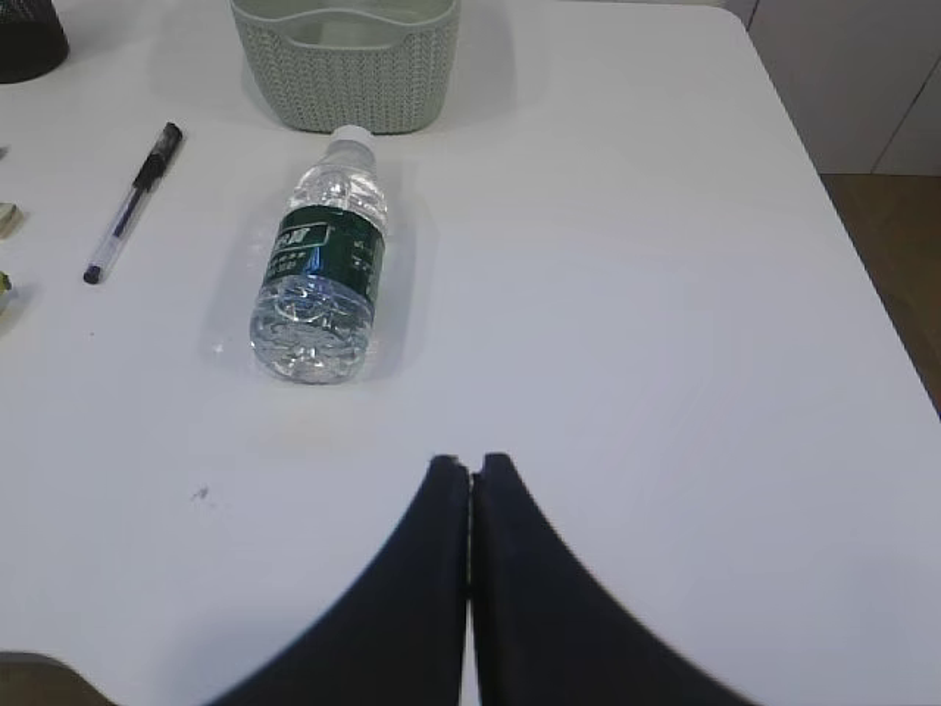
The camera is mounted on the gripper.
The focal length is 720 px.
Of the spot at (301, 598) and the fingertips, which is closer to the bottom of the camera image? The spot at (301, 598) is nearer the bottom of the camera image than the fingertips.
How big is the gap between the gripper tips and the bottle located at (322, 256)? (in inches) Estimated at 10.7 inches.
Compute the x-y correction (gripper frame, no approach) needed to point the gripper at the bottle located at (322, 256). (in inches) The gripper should go 2.8 inches left and 1.9 inches down.
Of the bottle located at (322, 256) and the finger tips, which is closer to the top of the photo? The bottle located at (322, 256) is nearer the top of the photo than the finger tips.
